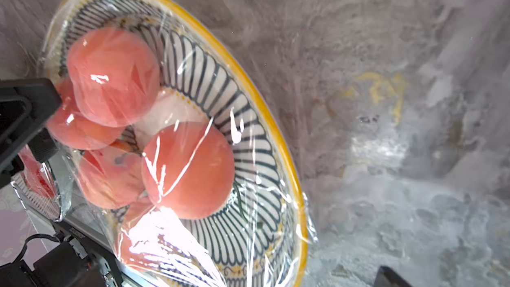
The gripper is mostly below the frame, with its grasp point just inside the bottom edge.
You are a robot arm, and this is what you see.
Question: If the end effector should aim straight at the marble near (394,14), what in-plane move is needed? No need to be exact. Spell it out.
Answer: right by fifty-six millimetres / up by seventy-eight millimetres

Question: What is the remaining forward travel for the fingers to reach the marble near (394,14)? No need to be exact. Spell it out.
Answer: forty-two millimetres

